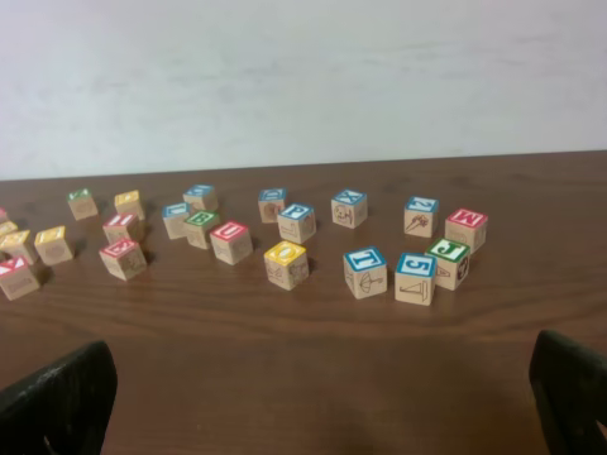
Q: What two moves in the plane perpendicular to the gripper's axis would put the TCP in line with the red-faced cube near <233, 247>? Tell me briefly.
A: You'd move 3.3 inches to the left and 4.7 inches down.
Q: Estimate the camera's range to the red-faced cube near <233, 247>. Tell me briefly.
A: 16.3 inches, roughly.
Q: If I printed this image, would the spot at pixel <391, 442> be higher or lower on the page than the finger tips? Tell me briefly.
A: The spot at pixel <391, 442> is lower in the image.
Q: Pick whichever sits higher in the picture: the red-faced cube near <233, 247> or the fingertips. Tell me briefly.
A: In the picture, the red-faced cube near <233, 247> appears higher than the fingertips.
